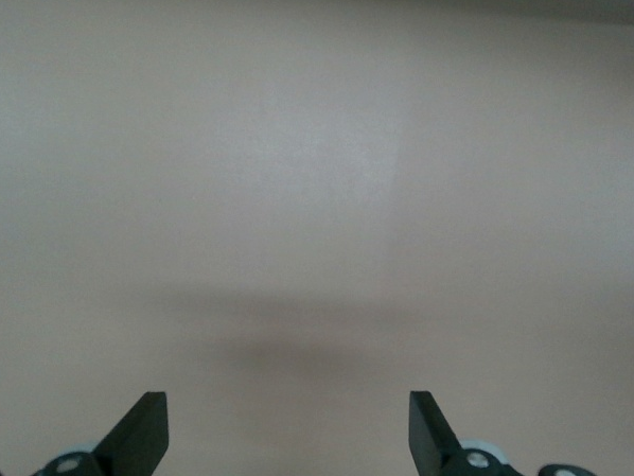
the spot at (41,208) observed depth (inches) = 22.1
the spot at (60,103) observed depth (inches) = 21.7
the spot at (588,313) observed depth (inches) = 22.9
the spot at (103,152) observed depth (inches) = 21.9
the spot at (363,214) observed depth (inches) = 22.3
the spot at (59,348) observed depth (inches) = 22.6
